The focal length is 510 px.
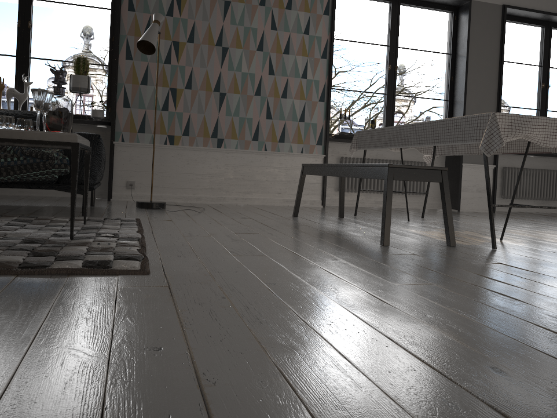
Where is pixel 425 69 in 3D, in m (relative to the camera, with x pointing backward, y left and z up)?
(-40.42, -11.83, 11.15)

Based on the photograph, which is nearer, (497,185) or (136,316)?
(136,316)

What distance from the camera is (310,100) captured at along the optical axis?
571 centimetres

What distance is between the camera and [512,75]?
140 ft

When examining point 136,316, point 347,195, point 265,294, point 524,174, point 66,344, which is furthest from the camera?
point 524,174

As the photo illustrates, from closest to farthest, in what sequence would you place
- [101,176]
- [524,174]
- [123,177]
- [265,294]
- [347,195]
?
[265,294] < [101,176] < [123,177] < [347,195] < [524,174]

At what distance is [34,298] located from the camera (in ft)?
4.70

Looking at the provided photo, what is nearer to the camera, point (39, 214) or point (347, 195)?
point (39, 214)

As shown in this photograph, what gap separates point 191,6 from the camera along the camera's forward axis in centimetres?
527

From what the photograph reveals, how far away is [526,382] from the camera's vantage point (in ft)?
3.30

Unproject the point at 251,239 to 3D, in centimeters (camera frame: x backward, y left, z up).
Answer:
(-286, 15, -17)

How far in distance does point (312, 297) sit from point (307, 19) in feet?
15.4

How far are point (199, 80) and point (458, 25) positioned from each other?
11.2 ft

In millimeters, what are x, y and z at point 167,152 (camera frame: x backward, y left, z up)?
(-5327, 1162, 593)

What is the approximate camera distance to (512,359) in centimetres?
114

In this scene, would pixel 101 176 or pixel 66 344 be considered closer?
pixel 66 344

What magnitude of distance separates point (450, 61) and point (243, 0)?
9.10ft

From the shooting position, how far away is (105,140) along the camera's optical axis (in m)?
5.42

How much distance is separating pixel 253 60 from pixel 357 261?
12.3ft

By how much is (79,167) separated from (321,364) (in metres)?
2.96

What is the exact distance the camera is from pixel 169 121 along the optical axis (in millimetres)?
5312

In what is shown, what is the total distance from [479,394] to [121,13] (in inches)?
202

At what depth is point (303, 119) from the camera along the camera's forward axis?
5706 mm
